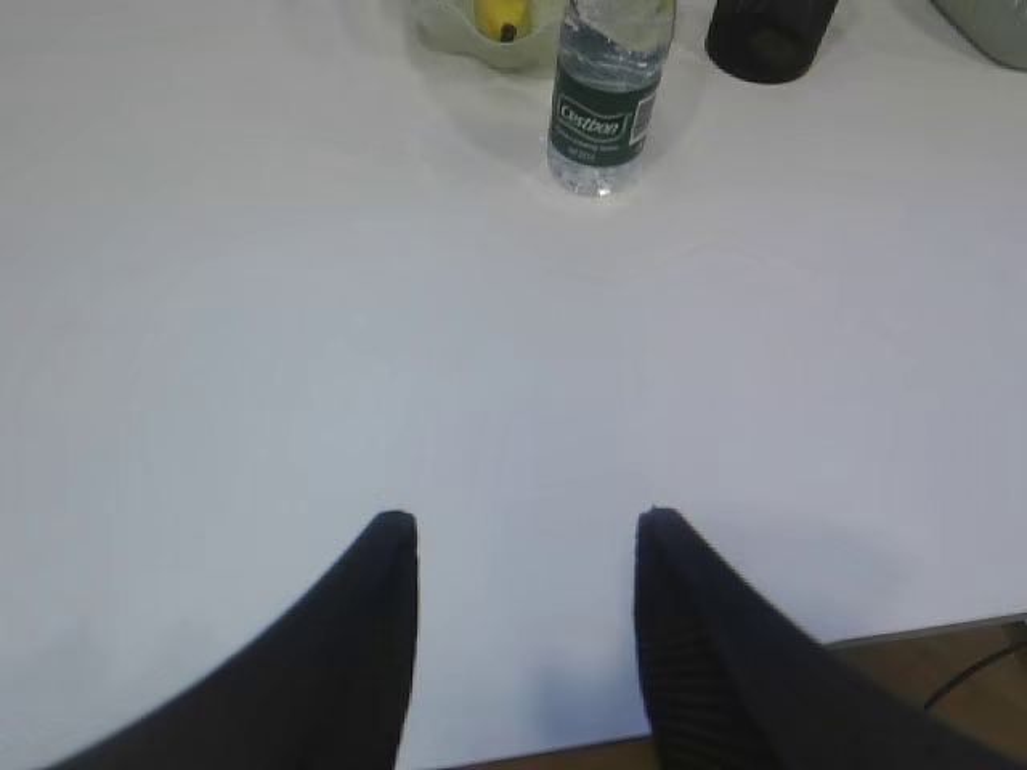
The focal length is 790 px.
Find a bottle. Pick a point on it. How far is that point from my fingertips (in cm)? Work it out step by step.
Where the fingertips would meet: at (528, 567), depth ≈ 12.0 cm
Bottle: at (615, 40), depth ≈ 40.8 cm
Forward = object depth − fingertip depth = 40.8 − 12.0 = 28.8 cm
Right of the fingertips ≈ 5.0 cm
Down from the fingertips ≈ -19.6 cm
Straight-line distance = √(forward² + right² + down²) = √(28.8² + 5.0² + (-19.6)²) = 35.2 cm
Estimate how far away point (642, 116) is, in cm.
44.9
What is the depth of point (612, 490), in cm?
37.7
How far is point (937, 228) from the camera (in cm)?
49.1
